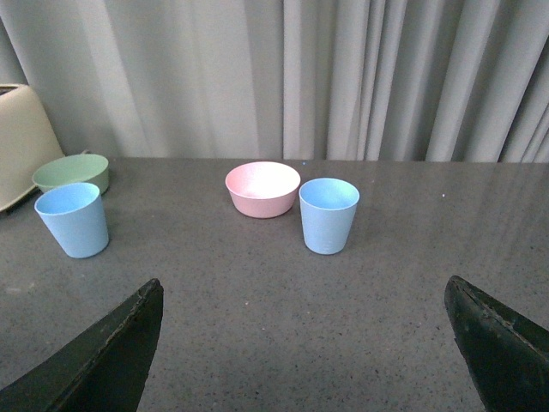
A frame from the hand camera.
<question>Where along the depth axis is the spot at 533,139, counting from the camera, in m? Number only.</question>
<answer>0.656</answer>
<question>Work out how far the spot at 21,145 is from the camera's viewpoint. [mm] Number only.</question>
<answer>590</answer>
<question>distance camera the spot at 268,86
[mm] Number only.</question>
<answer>636</answer>
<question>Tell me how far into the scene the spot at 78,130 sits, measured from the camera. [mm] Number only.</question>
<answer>733</answer>
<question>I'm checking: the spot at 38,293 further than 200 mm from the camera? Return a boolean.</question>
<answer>true</answer>
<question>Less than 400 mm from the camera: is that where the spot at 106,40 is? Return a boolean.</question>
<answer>false</answer>
